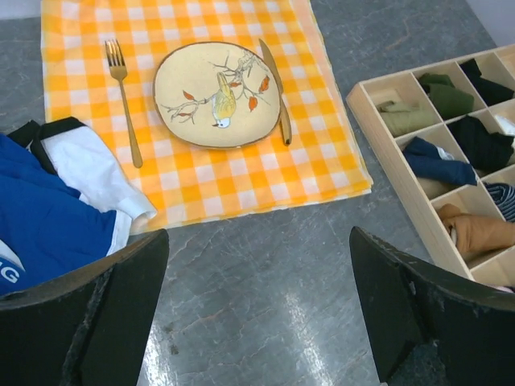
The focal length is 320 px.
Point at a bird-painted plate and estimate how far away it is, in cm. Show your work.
Position in the image: (217, 96)
Edge pixels: (154, 95), (278, 95)
Apparent size = 278 - 154 = 124 px
Physical size ≈ 19.1 cm
Depth = focal length · physical size / apparent size = 320 · 19.1 / 124 = 49.3 cm
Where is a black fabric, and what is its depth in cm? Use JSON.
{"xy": [488, 152], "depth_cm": 51.4}
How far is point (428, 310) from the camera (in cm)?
7.7
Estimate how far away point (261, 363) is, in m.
0.391
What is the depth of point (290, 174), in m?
0.480
